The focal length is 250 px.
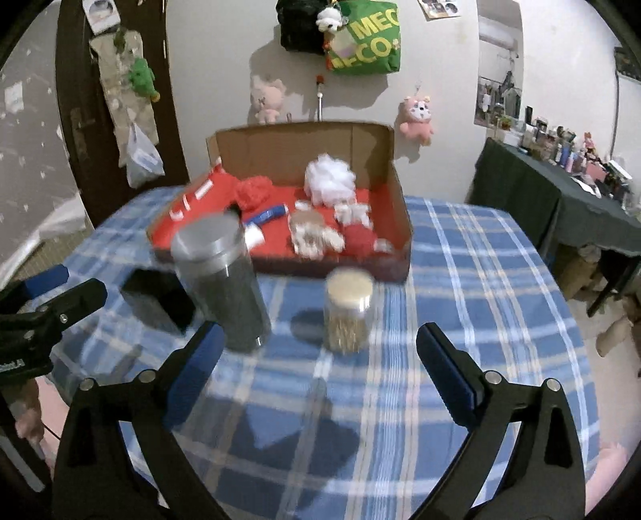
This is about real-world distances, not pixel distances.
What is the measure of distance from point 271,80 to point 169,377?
1388 millimetres

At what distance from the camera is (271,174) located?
1.610 ft

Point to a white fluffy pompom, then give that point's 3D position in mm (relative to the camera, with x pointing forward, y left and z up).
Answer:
(330,178), at (407, -21, 132)

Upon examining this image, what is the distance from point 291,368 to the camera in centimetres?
21.1

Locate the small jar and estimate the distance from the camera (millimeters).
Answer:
(347, 312), 181 millimeters

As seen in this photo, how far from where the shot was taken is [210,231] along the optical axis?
166mm

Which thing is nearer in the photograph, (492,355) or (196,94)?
(492,355)

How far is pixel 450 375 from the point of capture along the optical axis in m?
0.07

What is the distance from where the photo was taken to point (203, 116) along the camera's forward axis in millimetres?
1217

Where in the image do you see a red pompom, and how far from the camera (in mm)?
(250, 194), 406 mm

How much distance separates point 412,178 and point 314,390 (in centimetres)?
132.2

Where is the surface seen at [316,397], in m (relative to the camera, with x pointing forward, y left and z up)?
(0.189, 0.001, -0.123)

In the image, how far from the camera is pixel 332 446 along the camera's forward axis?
0.15 metres

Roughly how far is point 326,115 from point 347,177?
3.047ft

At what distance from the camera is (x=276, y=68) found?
997 millimetres

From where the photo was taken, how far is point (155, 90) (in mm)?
889

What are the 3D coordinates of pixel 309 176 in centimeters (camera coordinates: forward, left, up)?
(41.2, 1.6, 13.6)

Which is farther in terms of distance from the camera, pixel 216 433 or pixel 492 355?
pixel 492 355

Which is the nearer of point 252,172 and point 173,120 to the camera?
point 252,172

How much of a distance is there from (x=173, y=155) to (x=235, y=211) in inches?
52.28

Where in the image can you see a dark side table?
[553,204]

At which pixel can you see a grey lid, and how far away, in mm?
[208, 239], 158 mm
